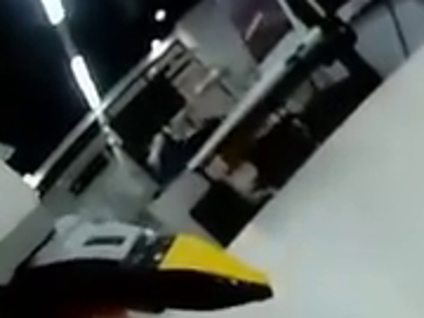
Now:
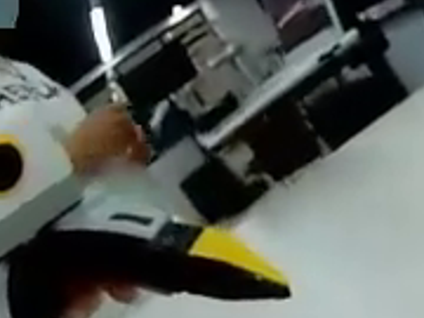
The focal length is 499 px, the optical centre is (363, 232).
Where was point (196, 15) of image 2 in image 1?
[175, 46]
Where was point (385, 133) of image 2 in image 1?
[361, 122]
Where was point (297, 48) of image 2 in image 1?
[267, 57]
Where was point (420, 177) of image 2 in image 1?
[397, 159]
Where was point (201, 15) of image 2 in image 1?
[180, 45]
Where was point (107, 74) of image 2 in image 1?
[98, 119]
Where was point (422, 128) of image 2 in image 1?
[397, 110]
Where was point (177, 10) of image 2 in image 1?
[156, 45]
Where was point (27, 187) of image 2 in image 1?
out of view
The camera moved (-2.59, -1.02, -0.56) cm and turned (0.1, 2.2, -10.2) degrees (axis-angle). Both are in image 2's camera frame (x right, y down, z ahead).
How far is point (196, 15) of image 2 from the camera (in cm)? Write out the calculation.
Same point in image 1: (175, 46)
Lens distortion: too large to triangulate
Depth ≈ 396.8 cm
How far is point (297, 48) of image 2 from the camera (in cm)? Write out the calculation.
Same point in image 1: (267, 57)
Lens distortion: too large to triangulate
Depth ≈ 80.7 cm
